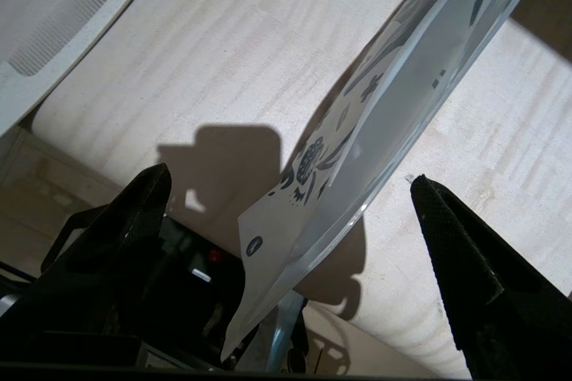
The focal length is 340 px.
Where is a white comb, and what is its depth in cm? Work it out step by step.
Position in the image: (27, 75)
Edge pixels: (8, 58), (47, 94)
Span in pixels = √((47 - 8)² + (94 - 58)²) = 53 px
Real span ≈ 2.9 cm
Depth = focal length × real span / span in pixels = 340 × 2.9 / 53 = 18.6 cm
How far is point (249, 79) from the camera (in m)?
0.193
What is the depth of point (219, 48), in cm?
19.1
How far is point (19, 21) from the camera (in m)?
0.185
